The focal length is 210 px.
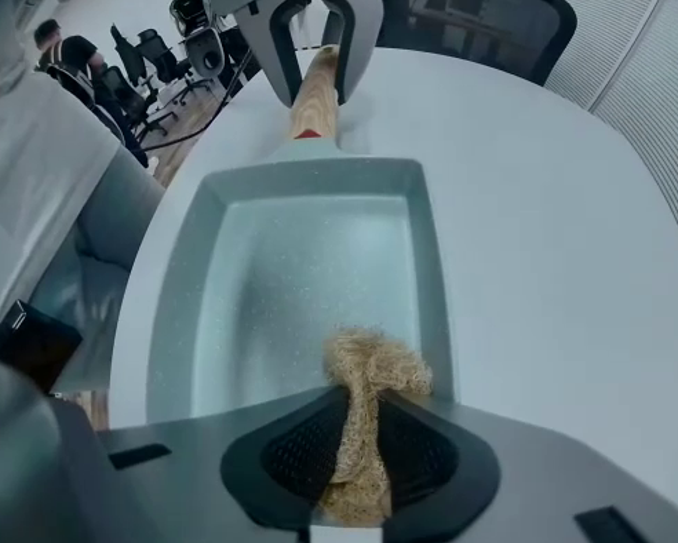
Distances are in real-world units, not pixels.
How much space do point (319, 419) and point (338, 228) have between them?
11.6 cm

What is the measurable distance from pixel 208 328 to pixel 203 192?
9.7 centimetres

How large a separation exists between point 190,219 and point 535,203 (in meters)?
0.275

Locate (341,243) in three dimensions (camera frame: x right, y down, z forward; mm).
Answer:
(1, -19, 141)

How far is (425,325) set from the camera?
103 millimetres

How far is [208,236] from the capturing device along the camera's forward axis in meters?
0.147

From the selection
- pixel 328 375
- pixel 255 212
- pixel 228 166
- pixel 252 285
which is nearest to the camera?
pixel 328 375

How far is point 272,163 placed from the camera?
135 mm

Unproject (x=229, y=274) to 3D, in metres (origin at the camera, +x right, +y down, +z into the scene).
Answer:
(-0.077, 0.001, 0.142)

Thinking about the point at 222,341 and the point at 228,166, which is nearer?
the point at 222,341

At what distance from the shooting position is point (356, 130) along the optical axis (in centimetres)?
19.1

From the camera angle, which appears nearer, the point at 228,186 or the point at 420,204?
the point at 420,204

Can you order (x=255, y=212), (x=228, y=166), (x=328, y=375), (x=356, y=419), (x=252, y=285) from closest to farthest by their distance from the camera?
(x=356, y=419) < (x=328, y=375) < (x=252, y=285) < (x=255, y=212) < (x=228, y=166)

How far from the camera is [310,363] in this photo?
0.112 m

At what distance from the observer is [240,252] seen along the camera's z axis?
0.486 ft

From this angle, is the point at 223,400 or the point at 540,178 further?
the point at 540,178

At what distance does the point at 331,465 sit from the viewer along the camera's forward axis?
7.5 centimetres

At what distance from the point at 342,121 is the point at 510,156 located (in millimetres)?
179

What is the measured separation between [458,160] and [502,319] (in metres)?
0.146

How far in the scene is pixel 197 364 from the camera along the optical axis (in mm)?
119

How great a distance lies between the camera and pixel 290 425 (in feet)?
0.195

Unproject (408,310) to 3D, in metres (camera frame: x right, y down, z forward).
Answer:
(0.041, 0.023, 0.116)

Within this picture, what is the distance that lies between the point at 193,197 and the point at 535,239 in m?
0.257
